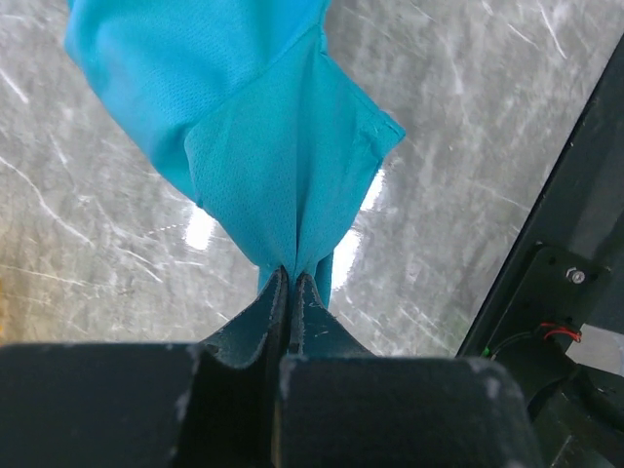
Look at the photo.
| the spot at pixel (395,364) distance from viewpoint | 3.3 cm |
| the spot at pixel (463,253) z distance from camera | 30.0 cm |
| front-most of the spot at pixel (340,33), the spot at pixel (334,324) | the spot at pixel (334,324) |
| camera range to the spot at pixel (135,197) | 27.2 cm |
